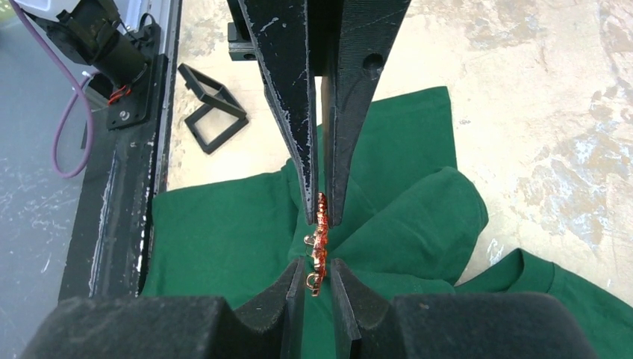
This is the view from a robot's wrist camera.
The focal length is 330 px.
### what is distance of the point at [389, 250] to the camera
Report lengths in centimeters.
about 21.6 cm

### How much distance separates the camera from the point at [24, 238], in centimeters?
about 44.6 cm

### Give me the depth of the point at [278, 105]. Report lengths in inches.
about 4.8 in

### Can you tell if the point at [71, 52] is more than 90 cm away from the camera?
no

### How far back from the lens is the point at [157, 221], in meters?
about 0.403 m

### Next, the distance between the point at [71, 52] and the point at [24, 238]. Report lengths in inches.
about 10.4 in

